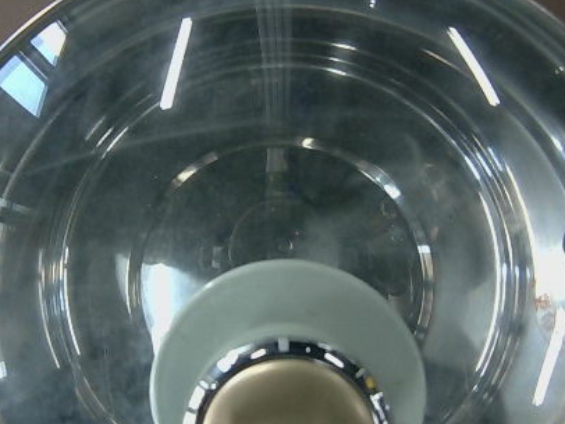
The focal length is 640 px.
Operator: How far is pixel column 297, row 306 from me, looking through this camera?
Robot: Approximately 0.147 meters
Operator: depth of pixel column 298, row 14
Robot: Approximately 0.197 meters
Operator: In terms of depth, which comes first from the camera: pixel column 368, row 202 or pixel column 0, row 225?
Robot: Pixel column 0, row 225
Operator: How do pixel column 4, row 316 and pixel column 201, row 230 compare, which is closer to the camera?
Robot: Pixel column 4, row 316
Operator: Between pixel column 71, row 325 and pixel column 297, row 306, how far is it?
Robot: Approximately 0.148 meters
